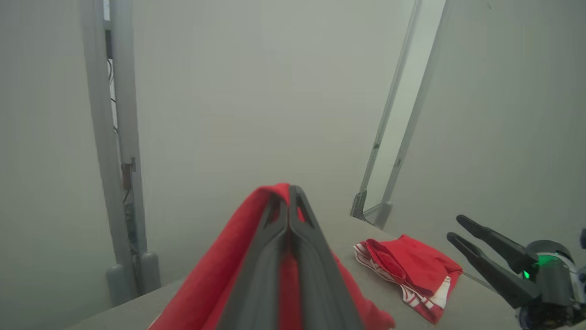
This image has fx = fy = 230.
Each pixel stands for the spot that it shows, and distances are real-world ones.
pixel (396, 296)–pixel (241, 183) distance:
17.7 inches
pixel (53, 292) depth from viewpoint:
16.2 inches
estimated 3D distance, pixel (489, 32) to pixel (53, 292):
52.0 inches
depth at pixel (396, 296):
16.4 inches
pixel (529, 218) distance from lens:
26.9 inches
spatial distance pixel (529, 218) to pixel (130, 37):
43.9 inches
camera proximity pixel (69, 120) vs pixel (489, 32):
pixel (69, 120)
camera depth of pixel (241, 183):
25.4 inches
